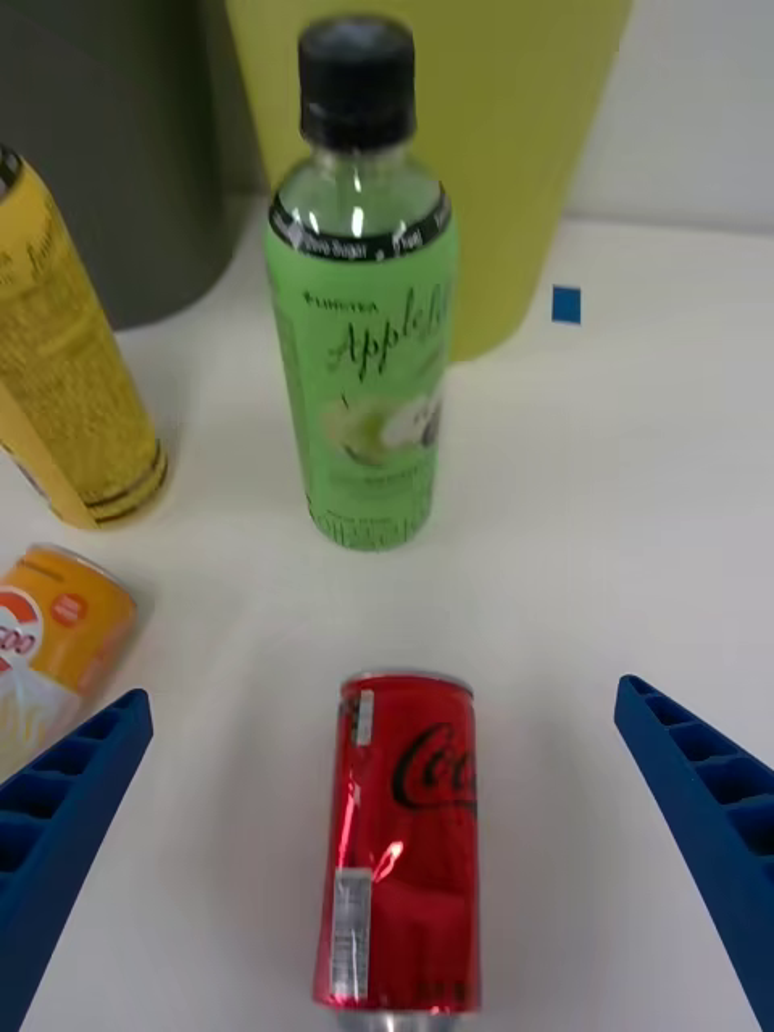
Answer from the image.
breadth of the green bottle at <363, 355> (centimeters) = 6.0
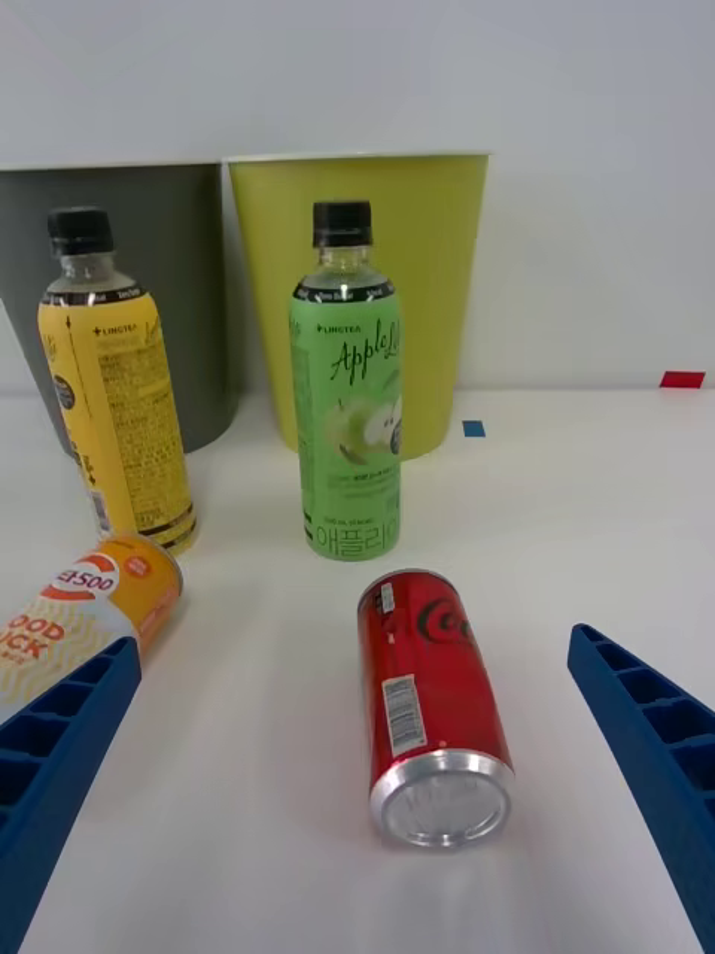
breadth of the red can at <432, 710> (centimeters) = 4.7
